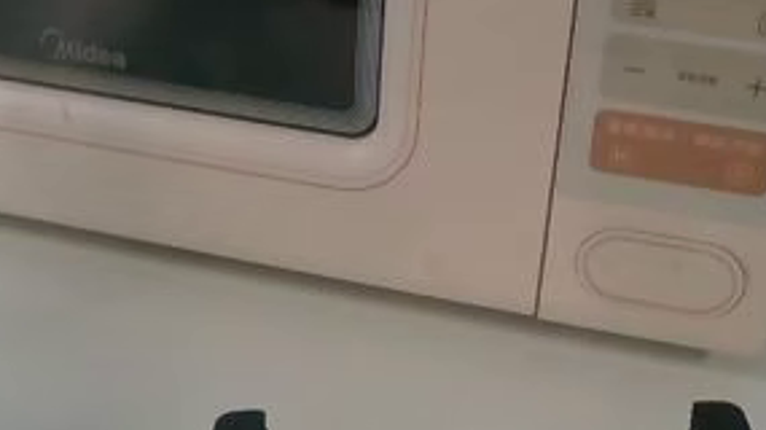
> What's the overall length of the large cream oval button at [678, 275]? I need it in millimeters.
56 mm
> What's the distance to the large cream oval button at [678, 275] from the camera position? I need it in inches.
14.4 in
